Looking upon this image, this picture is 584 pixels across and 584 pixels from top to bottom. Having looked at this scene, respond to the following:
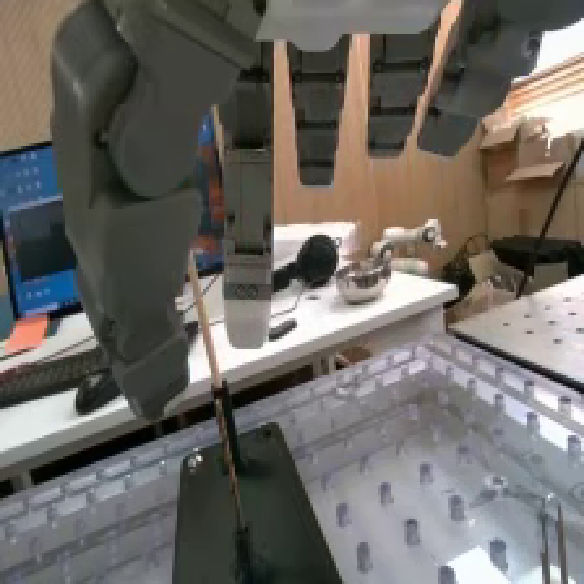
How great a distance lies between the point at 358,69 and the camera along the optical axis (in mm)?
2654

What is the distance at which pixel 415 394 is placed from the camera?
26.6cm

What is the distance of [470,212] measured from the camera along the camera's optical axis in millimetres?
3123

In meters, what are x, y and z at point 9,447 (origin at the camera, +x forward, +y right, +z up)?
(0.517, -0.419, -0.172)

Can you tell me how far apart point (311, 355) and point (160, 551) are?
45.5 centimetres

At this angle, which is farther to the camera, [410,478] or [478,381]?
[478,381]

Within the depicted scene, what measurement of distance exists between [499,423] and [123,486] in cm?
25.0

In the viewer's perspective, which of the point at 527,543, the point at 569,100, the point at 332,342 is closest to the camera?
the point at 527,543

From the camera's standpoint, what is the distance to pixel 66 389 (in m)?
0.68

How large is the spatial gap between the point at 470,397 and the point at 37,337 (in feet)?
3.08

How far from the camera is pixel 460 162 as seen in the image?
3047 millimetres

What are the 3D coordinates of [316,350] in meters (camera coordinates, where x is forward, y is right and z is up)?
(0.626, 0.036, -0.079)

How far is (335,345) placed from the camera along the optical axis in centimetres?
63.6

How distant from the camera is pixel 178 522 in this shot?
0.620 feet

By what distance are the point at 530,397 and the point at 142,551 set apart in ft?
0.81

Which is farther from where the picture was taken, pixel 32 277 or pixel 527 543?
pixel 32 277

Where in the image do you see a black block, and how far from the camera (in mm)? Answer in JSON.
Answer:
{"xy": [280, 509], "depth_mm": 182}

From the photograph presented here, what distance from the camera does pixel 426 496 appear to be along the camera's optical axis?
181mm
